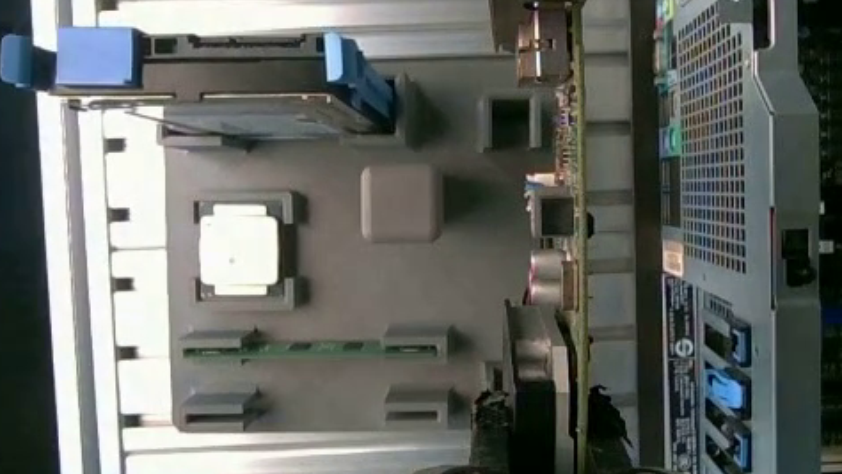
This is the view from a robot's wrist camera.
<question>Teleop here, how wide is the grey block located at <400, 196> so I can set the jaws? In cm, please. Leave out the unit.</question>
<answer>2.9</answer>
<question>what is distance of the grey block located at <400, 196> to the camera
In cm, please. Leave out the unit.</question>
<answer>25.8</answer>
